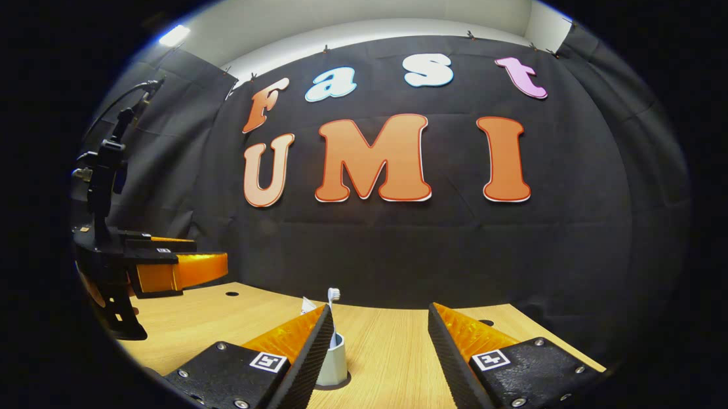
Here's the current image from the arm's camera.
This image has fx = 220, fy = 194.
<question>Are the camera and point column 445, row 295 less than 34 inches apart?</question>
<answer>Yep</answer>
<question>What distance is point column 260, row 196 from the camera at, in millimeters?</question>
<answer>~741 millimeters</answer>
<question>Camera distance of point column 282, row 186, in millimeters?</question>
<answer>~709 millimeters</answer>
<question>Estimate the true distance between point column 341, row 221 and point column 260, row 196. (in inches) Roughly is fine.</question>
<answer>~14 inches</answer>
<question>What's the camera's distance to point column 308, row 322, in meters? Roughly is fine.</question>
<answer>~0.12 meters</answer>
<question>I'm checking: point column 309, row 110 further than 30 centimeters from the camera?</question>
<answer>Yep</answer>
